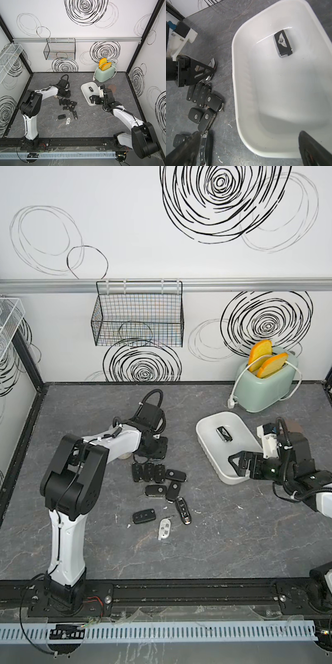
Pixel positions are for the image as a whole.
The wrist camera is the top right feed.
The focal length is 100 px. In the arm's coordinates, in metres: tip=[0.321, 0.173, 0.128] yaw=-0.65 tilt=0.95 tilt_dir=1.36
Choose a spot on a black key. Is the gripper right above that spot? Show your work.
Black key: at (283, 45)
Where the gripper would land: (282, 125)
Offset right in the image ≈ 0.024 m
Offset up in the image ≈ 0.150 m
Image right, in the arm's axes = (cos(yaw), sin(yaw)) = (cos(-0.65), sin(-0.65)) = (0.796, -0.605)
Image up, in the arm's axes = (-sin(yaw), cos(yaw)) = (0.605, 0.796)
Move = offset right · image right + offset up · image up = 0.024 · (0.796, -0.605) + 0.150 · (0.605, 0.796) = (0.110, 0.105) m
New position = tip + move = (0.321, 0.173) + (0.110, 0.105) = (0.431, 0.278) m
Distance to move = √(0.110² + 0.105²) = 0.152 m
Lined up (within 0.02 m)? 0.152 ≥ 0.02, so no
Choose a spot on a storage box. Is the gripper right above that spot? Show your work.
Storage box: at (245, 87)
Where the gripper would land: (282, 125)
Offset right in the image ≈ -0.065 m
Offset up in the image ≈ 0.070 m
Image right, in the arm's axes = (cos(yaw), sin(yaw)) = (cos(-0.65), sin(-0.65)) = (0.796, -0.605)
Image up, in the arm's axes = (-sin(yaw), cos(yaw)) = (0.605, 0.796)
Move = offset right · image right + offset up · image up = -0.065 · (0.796, -0.605) + 0.070 · (0.605, 0.796) = (-0.009, 0.095) m
New position = tip + move = (0.321, 0.173) + (-0.009, 0.095) = (0.312, 0.268) m
Distance to move = √((-0.009)² + 0.095²) = 0.095 m
Lined up (within 0.02 m)? 0.095 ≥ 0.02, so no
